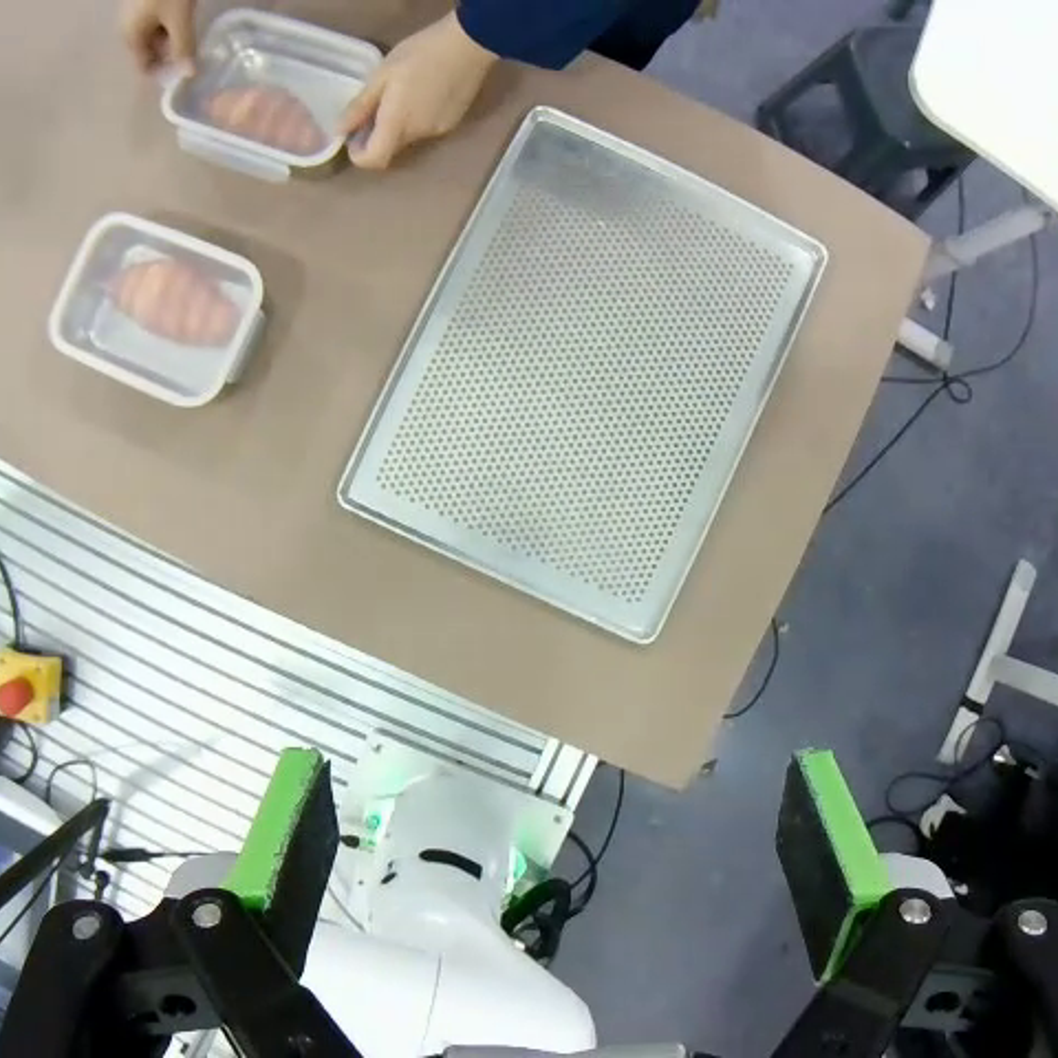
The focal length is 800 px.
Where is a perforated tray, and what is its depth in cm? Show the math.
Position in the image: (565, 413)
Endpoints: (429, 298), (744, 446)
Apparent size = sqrt((744 - 429)**2 + (446 - 298)**2) = 348 px
Physical size ~ 30.8 cm
Depth = focal length * physical size / apparent size = 800 * 30.8 / 348 = 70.8 cm
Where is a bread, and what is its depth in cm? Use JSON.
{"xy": [267, 115], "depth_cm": 60.7}
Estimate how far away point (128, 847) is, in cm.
81.9
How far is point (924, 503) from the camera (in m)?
1.64
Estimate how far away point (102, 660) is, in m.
0.81
